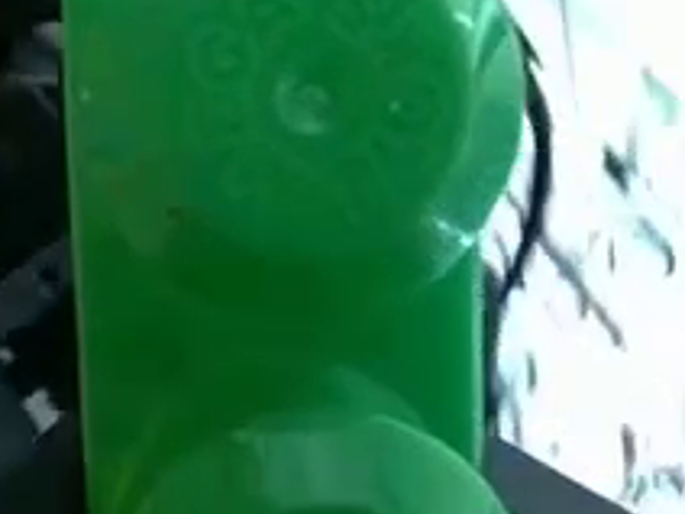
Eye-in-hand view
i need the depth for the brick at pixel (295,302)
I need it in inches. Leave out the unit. 3
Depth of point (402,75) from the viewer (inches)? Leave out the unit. 3
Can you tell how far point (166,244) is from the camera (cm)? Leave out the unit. 8
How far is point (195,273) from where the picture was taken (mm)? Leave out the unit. 76
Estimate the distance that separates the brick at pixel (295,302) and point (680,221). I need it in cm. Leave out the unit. 471
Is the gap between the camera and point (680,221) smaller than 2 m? No
